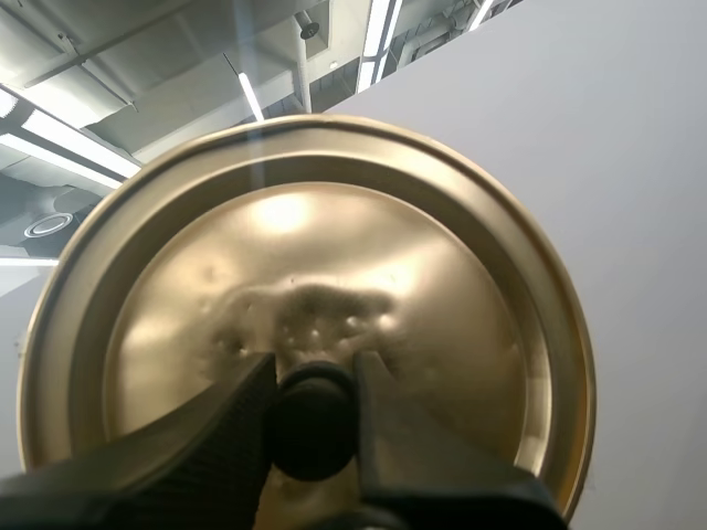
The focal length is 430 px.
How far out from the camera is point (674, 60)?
0.444 m

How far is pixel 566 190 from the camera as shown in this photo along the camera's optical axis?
17.07 inches

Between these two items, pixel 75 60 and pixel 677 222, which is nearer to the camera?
pixel 677 222

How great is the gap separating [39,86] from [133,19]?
2.148 feet

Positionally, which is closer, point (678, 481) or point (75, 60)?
point (678, 481)

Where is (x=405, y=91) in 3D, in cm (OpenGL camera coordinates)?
(4.5, 17.4, -43.1)

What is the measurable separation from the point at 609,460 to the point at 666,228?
0.245 m

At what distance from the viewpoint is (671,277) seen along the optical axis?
0.433 metres

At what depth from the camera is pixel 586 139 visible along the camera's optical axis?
0.439 meters

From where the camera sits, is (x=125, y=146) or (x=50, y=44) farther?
(x=125, y=146)

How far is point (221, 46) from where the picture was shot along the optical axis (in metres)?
2.706

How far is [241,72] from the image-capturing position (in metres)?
3.025

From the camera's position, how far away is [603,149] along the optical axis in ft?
1.438

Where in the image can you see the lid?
[442,276]

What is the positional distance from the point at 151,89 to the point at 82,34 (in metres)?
0.591

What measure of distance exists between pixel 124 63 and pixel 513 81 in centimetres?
270.2

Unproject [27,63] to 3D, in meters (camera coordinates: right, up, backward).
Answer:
(-1.706, 1.024, -2.175)

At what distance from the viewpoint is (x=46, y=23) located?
2038 millimetres
